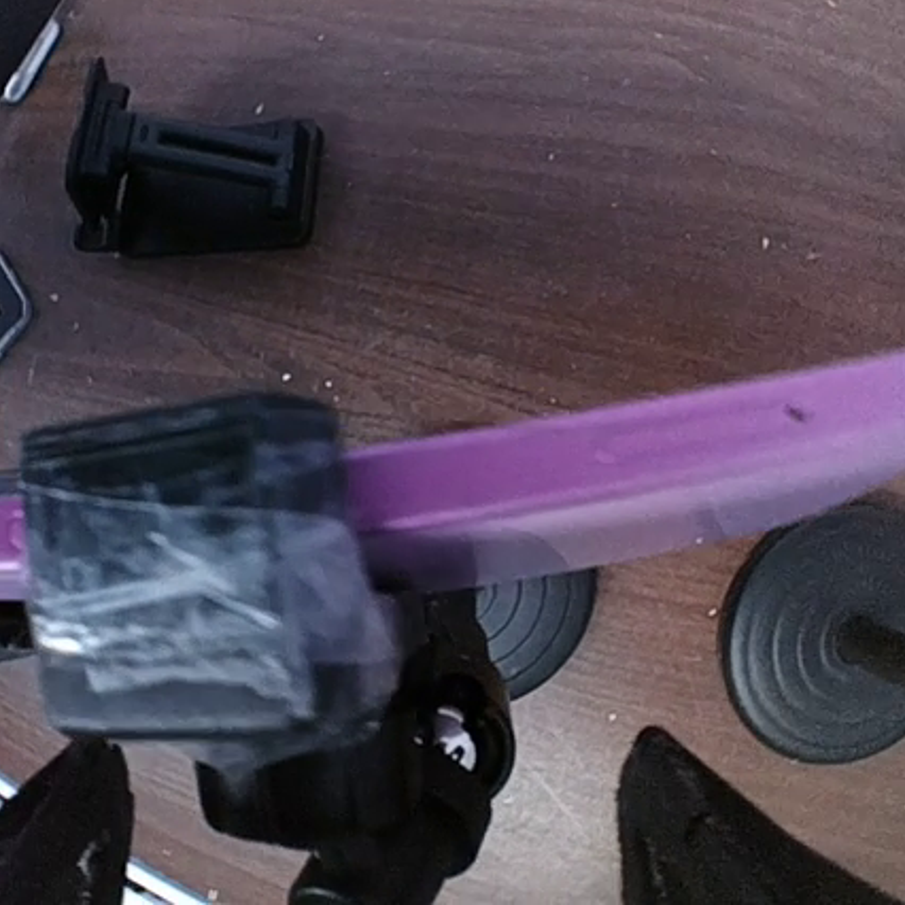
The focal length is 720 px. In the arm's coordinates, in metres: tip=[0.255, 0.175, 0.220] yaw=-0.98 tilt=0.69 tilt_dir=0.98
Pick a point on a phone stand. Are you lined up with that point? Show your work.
Phone stand: pixel (185, 213)
Going straight down, the gripper lands at: (370, 776)
Gap right in the image ~ -0.157 m
Gap up in the image ~ 0.204 m
Image right, in the arm's axes = (cos(yaw), sin(yaw)) = (cos(-0.98), sin(-0.98)) = (0.557, -0.830)
Image up, in the arm's axes = (-sin(yaw), cos(yaw)) = (0.830, 0.557)
Move = gap right * image right + gap up * image up = -0.157 * (0.557, -0.830) + 0.204 * (0.830, 0.557) = (0.082, 0.244) m
Goal = tip + move = (0.255, 0.175) + (0.082, 0.244) = (0.337, 0.419) m
Distance to move = sqrt(0.082**2 + 0.244**2) = 0.257 m
Lined up (within 0.02 m)? 0.257 >= 0.02, so no
